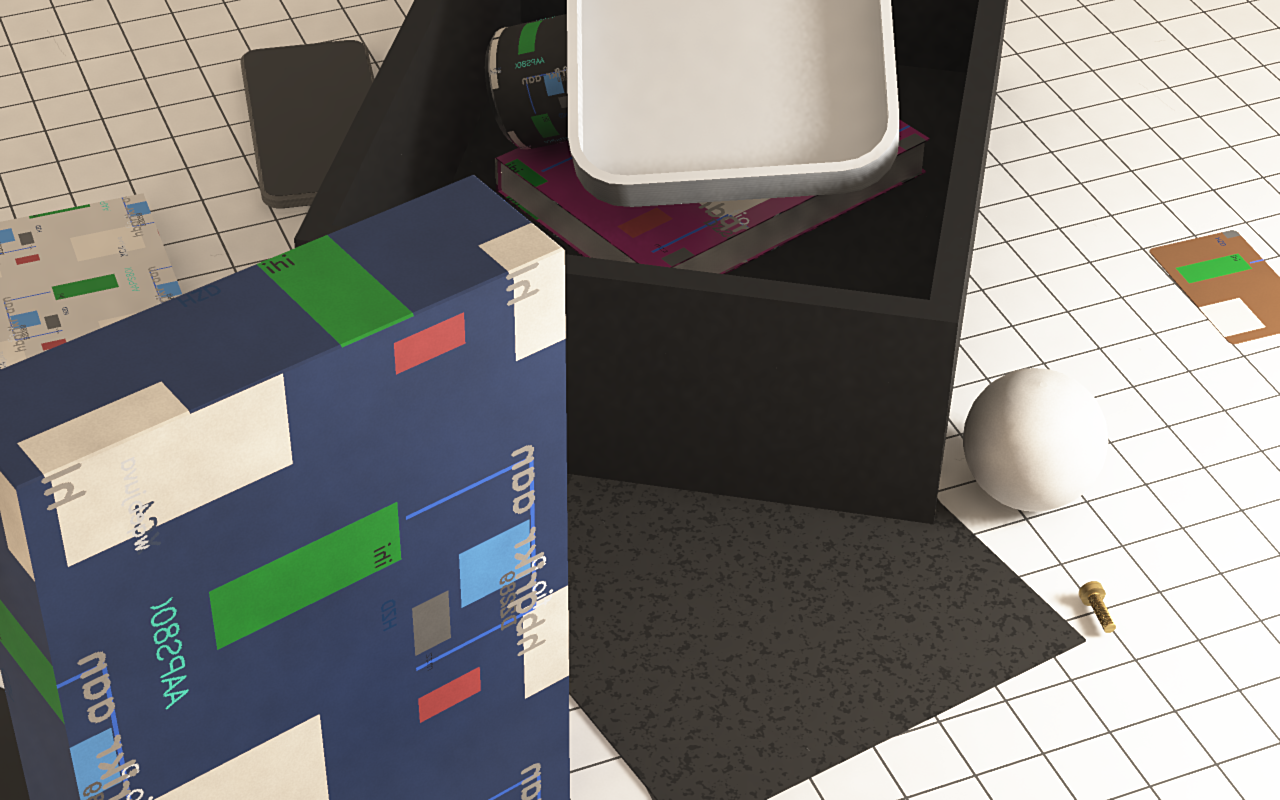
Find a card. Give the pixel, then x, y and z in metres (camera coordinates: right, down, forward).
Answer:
[1226,284], at (0.308, -0.061, 1.282)

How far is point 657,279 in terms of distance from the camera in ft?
3.547

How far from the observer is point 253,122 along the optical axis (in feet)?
4.507

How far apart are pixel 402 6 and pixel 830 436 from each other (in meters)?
0.507

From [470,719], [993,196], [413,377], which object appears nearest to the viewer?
[413,377]

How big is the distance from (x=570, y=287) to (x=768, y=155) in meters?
0.165

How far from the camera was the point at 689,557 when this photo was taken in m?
1.119

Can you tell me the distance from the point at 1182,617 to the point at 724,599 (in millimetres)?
206

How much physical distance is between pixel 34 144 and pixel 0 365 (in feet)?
0.696

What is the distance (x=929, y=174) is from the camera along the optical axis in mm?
1349

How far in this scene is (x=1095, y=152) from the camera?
1.375m

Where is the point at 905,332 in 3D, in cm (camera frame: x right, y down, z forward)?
(11.6, -3.0, 106.9)

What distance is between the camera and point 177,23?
1.468 meters

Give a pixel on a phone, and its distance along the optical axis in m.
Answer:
(302, 113), 1.381 m

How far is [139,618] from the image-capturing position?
0.790m

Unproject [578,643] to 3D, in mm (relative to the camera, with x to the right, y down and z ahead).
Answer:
(-27, 108, 1077)

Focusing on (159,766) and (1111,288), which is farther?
(1111,288)

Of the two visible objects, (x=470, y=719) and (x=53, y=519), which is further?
(x=470, y=719)

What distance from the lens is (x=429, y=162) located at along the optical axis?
1280 millimetres
